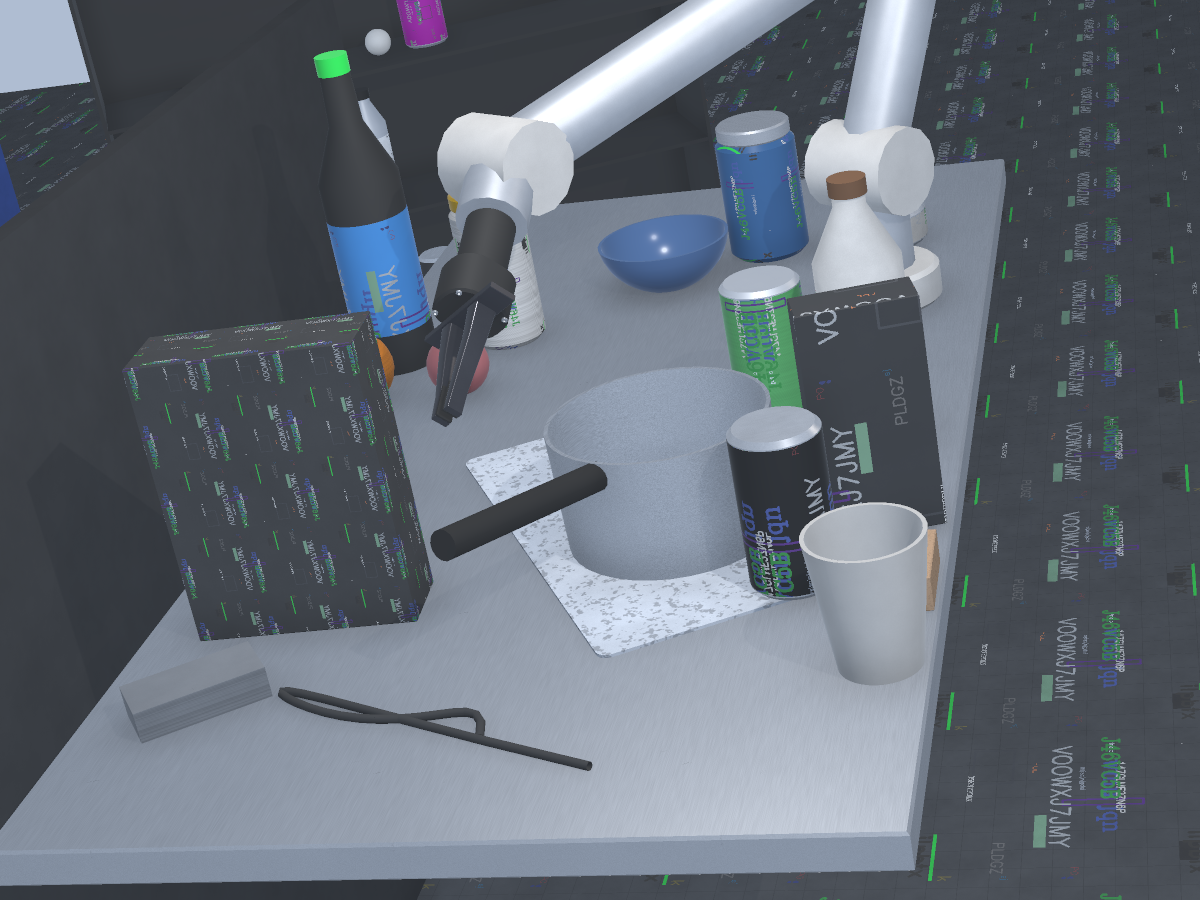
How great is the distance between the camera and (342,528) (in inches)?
60.78

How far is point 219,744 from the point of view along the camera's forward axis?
4.787 feet

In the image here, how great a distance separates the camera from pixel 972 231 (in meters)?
2.11

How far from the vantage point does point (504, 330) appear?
202.3 centimetres

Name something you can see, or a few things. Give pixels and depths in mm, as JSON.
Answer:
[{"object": "bowl", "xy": [665, 244], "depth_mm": 2166}, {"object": "bottle", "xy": [370, 223], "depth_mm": 1967}]

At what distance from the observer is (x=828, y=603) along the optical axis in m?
1.36

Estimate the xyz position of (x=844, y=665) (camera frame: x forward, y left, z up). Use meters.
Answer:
(1.386, -0.157, -0.139)

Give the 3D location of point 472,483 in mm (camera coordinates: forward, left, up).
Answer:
(1774, 105, -28)

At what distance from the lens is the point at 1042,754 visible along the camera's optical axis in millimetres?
2487

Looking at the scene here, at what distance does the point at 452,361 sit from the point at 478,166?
186mm

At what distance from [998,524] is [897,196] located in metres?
1.20

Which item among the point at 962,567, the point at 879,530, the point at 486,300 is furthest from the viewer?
the point at 962,567

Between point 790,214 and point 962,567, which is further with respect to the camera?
point 962,567

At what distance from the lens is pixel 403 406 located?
1954 mm

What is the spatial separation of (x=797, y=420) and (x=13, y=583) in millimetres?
628

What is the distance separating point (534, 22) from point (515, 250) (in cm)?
139.7

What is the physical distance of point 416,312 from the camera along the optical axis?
2015 mm

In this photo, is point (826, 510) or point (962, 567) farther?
point (962, 567)
